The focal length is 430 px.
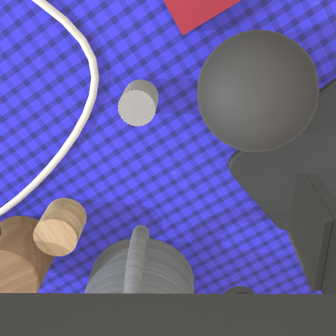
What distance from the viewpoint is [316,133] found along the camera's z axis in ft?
0.90

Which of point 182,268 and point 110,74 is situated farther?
point 182,268

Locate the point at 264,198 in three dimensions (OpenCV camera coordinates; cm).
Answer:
(6.6, 2.1, 29.5)

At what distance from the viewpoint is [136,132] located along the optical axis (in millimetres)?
288

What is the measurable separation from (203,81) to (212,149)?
0.07 m

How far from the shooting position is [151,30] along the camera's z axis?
0.26 m

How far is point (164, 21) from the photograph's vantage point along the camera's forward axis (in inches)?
10.15

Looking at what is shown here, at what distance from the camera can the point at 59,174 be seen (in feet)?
1.00

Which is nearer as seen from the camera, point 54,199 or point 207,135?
point 207,135

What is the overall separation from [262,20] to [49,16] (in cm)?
12.7

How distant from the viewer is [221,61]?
0.713ft

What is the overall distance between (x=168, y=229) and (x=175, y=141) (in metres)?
0.07

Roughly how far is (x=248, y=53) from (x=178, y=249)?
0.17 metres

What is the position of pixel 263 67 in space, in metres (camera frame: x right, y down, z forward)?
(0.046, -0.048, 0.207)

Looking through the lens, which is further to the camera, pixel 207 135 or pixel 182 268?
pixel 182 268

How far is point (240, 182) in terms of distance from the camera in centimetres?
29.1

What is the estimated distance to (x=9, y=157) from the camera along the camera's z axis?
0.30 meters
